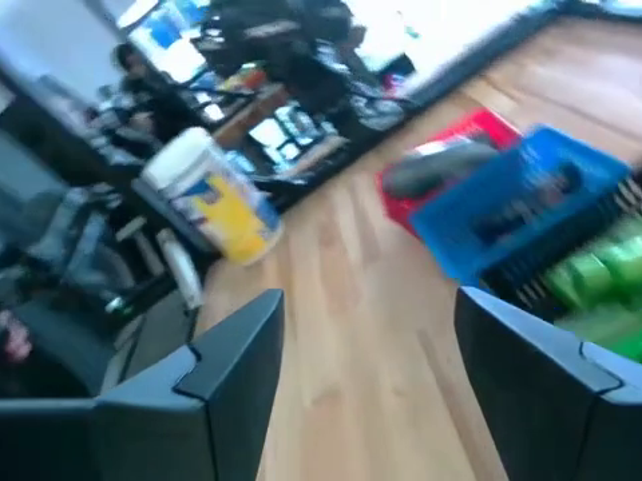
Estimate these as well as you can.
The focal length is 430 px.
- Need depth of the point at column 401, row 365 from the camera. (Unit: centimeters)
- 37.7 centimeters.
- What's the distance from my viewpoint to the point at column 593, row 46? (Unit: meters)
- 0.530 meters.
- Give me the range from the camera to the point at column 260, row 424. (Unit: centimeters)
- 8.6 centimeters.
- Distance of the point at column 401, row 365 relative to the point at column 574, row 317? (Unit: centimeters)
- 14.9 centimeters.
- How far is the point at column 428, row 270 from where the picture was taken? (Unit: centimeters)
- 43.9 centimeters.
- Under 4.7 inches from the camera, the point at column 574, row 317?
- No.
